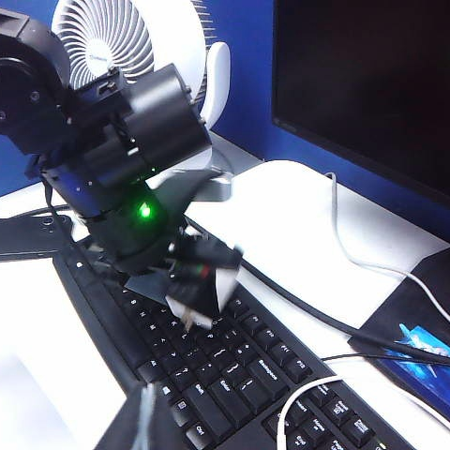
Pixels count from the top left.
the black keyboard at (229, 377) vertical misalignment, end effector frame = down 22.3 centimetres
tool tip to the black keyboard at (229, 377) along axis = 18.3 centimetres
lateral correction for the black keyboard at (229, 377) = right
